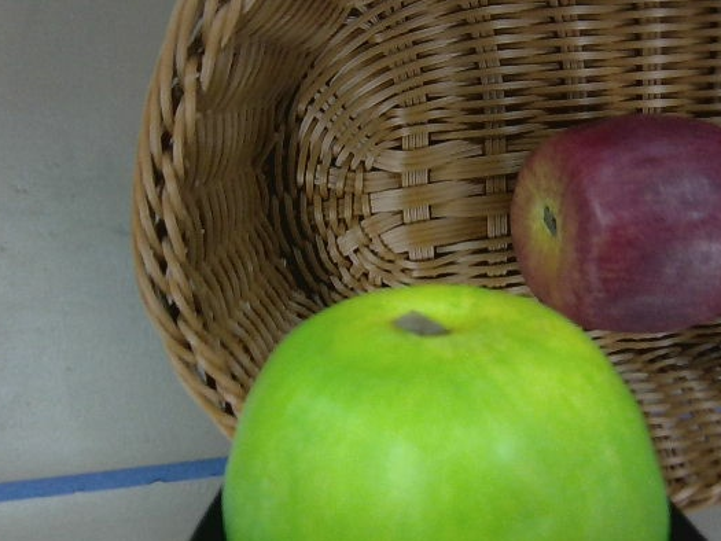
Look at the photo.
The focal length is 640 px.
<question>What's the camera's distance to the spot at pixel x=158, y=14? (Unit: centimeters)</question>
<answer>23.8 cm.</answer>
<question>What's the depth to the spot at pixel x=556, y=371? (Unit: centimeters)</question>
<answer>14.2 cm.</answer>
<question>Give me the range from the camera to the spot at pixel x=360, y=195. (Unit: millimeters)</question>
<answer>257 mm.</answer>
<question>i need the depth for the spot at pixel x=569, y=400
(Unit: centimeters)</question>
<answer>13.3 cm.</answer>
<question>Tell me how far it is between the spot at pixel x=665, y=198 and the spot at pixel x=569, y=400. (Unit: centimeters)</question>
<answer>9.2 cm.</answer>
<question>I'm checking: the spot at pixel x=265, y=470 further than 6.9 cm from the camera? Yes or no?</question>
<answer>Yes.</answer>
